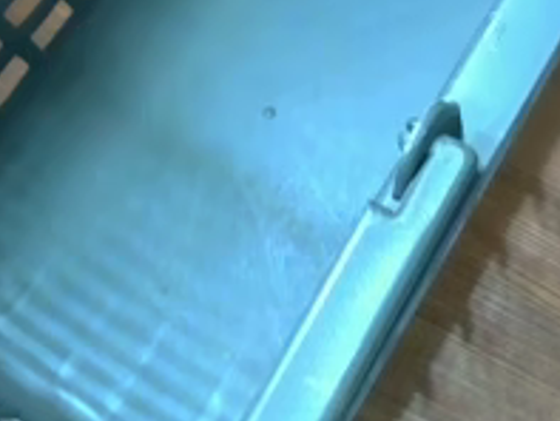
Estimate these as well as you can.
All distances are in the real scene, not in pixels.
The Euclidean distance from the spot at column 231, row 376 to the spot at column 100, row 180 measures 11.9 centimetres.
From the look of it, the spot at column 231, row 376 is 44.6 centimetres from the camera.
Measured point to point, the spot at column 223, row 285 and the spot at column 123, row 123 are 10.0 centimetres apart.
The camera sees the spot at column 223, row 285 at a depth of 45.7 centimetres.
From where the picture was taken, the spot at column 100, row 180 is about 48.0 centimetres away.
In camera coordinates, the spot at column 521, row 152 has a depth of 46.1 centimetres.
